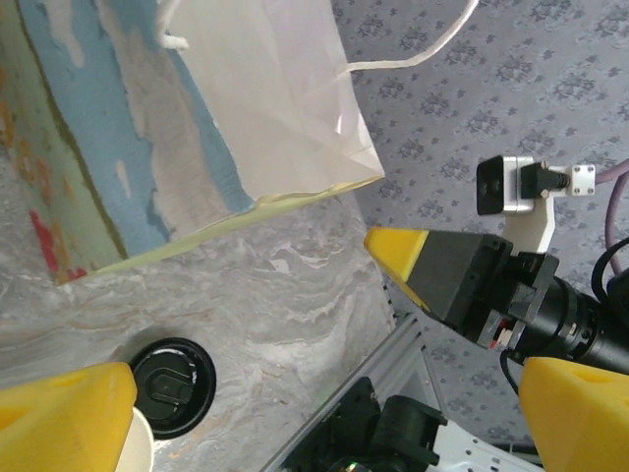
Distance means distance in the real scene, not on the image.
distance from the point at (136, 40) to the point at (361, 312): 21.6 inches
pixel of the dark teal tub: can't see any dark teal tub
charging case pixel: charging case not found
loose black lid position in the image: (172, 383)
